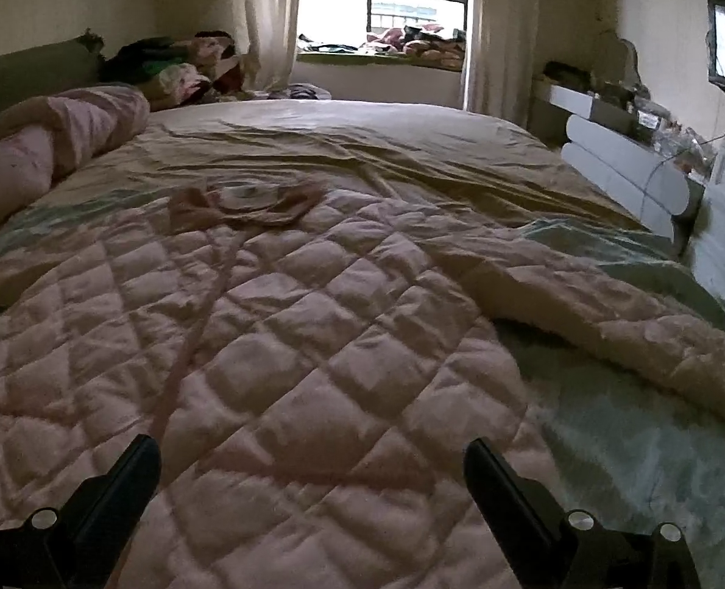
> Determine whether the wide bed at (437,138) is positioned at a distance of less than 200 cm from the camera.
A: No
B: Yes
B
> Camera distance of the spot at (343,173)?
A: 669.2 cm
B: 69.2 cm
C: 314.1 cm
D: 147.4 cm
B
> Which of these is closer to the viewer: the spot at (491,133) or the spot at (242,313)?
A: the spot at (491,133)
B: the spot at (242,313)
B
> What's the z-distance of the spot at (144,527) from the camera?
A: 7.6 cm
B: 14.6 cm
B
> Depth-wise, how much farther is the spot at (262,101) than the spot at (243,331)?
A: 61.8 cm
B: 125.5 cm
B
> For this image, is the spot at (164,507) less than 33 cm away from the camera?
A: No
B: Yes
B
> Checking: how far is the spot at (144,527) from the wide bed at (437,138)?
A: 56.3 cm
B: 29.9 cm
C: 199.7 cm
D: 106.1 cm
D
